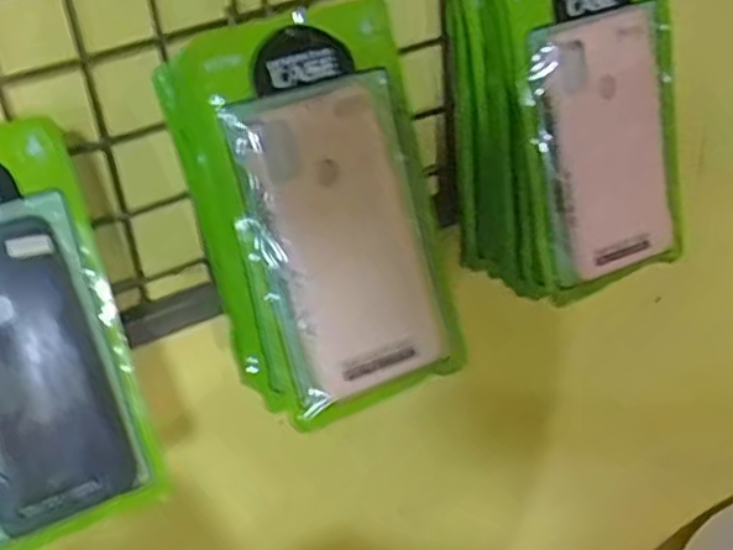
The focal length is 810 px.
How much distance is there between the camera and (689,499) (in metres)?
1.545

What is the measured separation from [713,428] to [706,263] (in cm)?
42.6

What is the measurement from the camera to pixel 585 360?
1414 millimetres

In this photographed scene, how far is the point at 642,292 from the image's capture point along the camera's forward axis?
1.241 meters

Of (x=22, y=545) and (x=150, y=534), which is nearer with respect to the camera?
(x=22, y=545)

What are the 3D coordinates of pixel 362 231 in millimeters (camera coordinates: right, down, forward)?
(-3, -23, 437)

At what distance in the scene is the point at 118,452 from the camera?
1.368 feet

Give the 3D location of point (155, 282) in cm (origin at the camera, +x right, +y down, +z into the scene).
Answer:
(-14.3, 0.5, 53.4)

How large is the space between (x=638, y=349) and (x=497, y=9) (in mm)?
966

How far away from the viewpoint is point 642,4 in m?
0.512

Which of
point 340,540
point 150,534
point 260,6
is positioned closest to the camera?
point 260,6

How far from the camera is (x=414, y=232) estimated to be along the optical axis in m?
0.451

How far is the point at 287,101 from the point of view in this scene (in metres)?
0.412

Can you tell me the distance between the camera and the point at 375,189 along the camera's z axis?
441 mm

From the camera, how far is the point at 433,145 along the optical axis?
24.65 inches

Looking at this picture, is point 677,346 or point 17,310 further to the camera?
point 677,346

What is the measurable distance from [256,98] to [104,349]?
152 millimetres

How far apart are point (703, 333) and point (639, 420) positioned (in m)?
0.261

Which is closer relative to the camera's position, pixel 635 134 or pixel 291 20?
pixel 291 20

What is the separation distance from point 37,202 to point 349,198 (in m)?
0.161

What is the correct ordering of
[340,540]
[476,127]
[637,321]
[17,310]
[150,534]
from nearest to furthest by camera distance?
1. [17,310]
2. [476,127]
3. [150,534]
4. [340,540]
5. [637,321]

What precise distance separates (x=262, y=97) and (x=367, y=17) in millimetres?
75

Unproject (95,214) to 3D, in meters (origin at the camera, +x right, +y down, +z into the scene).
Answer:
(-0.170, -0.038, 0.494)
